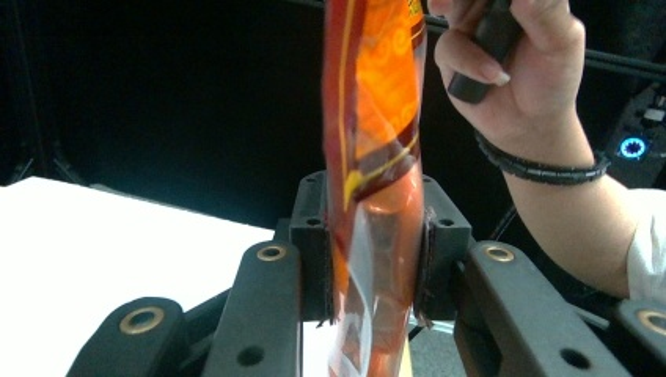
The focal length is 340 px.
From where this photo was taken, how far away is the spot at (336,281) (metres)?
About 0.081 m.
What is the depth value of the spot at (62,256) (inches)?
About 13.9 in.
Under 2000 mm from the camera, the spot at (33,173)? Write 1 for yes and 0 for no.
1
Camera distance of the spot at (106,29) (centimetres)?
About 104.4 cm.
